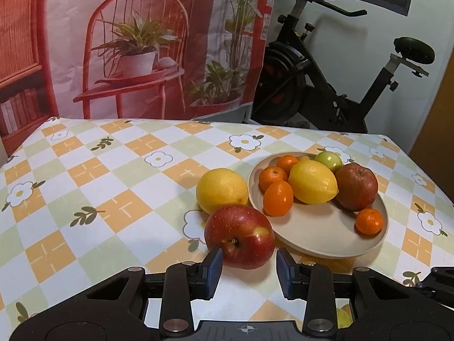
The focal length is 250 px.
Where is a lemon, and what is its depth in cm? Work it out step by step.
Position in the image: (314, 184)
Endpoints: (303, 160), (321, 203)
Size in the image = sqrt((321 - 303)^2 + (203 - 160)^2) = 47 px
True size: about 5.7 cm
Distance from the camera = focal length * true size / size in the image = 250 * 5.7 / 47 = 30.3 cm
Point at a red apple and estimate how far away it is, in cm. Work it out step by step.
Position in the image: (244, 234)
Endpoints: (204, 230), (274, 242)
Size in the image = sqrt((274 - 204)^2 + (242 - 230)^2) = 71 px
True size: about 6.5 cm
Distance from the camera = focal length * true size / size in the image = 250 * 6.5 / 71 = 22.9 cm
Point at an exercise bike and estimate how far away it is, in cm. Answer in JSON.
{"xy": [282, 95], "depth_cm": 131.4}
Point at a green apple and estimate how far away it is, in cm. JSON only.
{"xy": [328, 158], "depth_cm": 33.6}
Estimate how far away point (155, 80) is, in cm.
80.6
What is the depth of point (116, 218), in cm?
25.9
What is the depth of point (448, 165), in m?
0.655
